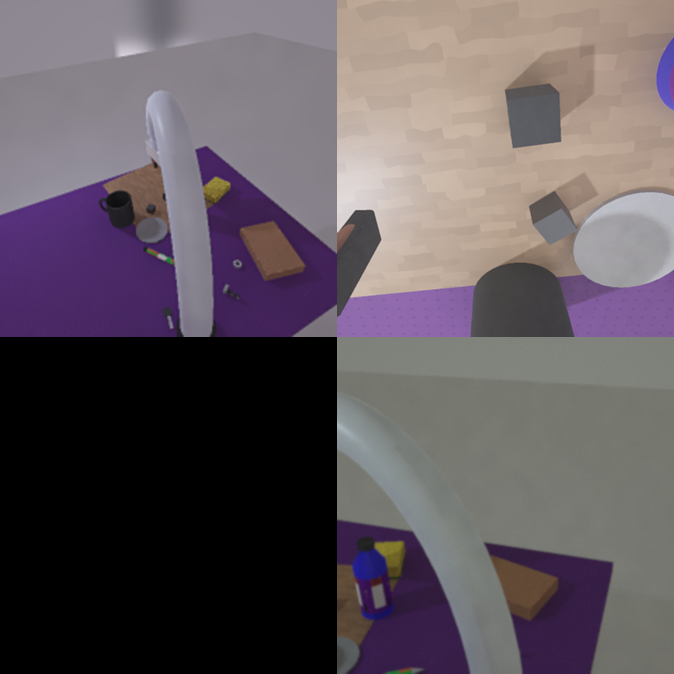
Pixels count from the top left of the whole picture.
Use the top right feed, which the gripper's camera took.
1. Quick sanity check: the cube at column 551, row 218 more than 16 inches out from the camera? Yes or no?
no
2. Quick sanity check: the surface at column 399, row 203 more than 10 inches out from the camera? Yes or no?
no
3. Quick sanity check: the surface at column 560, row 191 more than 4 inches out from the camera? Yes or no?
yes
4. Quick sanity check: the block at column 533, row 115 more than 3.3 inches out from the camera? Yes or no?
yes
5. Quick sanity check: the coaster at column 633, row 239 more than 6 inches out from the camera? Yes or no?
yes
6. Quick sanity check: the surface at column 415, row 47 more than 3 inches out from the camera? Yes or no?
yes
